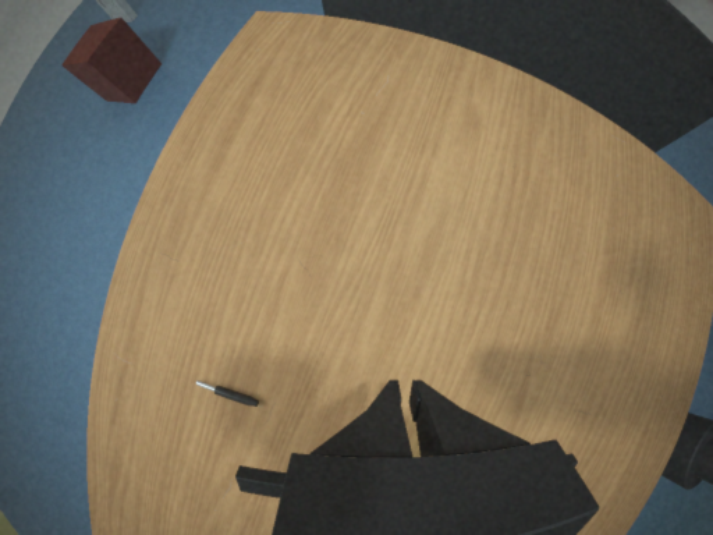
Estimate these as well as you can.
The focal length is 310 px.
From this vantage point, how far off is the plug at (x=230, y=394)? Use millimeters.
195 millimeters
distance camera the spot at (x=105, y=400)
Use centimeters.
20.8 centimeters
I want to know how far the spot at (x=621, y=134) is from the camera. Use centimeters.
20.6 centimeters
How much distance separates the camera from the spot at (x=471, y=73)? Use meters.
0.220 meters
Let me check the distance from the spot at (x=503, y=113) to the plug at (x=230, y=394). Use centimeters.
30.5 centimeters
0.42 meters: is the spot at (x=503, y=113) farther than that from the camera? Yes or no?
no
